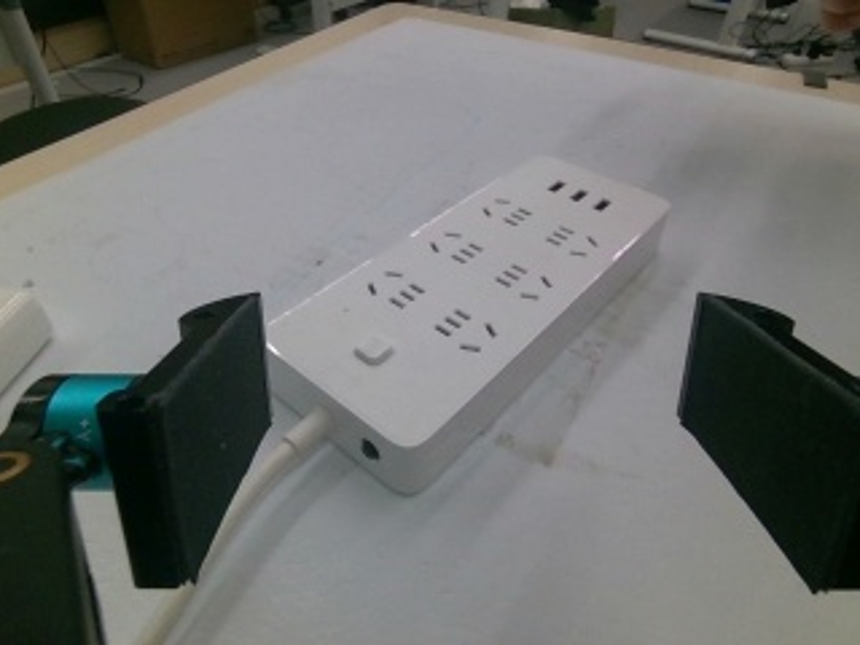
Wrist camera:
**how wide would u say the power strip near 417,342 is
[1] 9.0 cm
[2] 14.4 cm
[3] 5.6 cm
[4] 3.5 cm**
1

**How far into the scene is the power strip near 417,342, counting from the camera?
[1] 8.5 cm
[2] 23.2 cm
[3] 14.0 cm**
2

